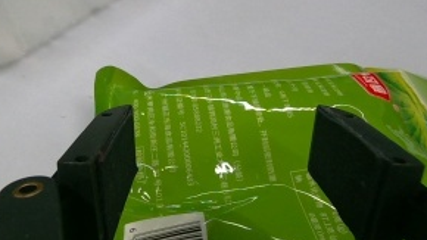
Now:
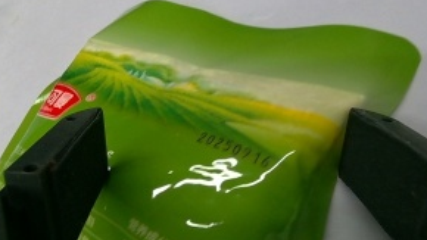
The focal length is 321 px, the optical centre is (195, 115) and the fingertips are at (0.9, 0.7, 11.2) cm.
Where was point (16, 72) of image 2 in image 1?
[213, 4]
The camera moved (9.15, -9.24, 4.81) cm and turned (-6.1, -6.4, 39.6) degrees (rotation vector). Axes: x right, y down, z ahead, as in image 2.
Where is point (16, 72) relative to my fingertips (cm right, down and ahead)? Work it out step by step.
Match in image 1: (213, 4)
Lens distortion: small
With the camera's turn undone = (213, 4) rotated by (6.1, 6.4, -39.6) degrees = (158, -30)
Parallax in x = 158 - 16 = 142 px
Pixels from centre = 158 - 195 = -37 px
Depth = (focal length * move right - pixels from centre * move ahead) / parallax = (321 * 9.15 - (-37) * 4.81) / 142 = (2937.15 - (-177.97)) / 142 = 3115.12 / 142 = 21.9 cm
Right of the camera = (x - centre x) * depth / focal length = (16 - 195) * 21.9 / 321 = -12.2 cm
Down from the camera = (y - centre y) * depth / focal length = (72 - 115) * 21.9 / 321 = -2.9 cm
From the fingertips = (right, down, depth) - fingertips = (-12.2, -2.9, 21.9) - (0.9, 0.7, 11.2) = (-13.1, -3.6, 10.7) cm
Between the fingers? no
